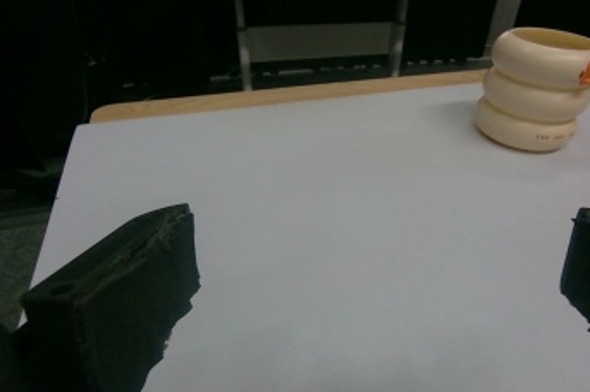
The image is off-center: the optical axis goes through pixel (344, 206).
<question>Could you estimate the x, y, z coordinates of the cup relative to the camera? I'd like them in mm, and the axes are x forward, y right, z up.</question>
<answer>(338, 182, 108)</answer>
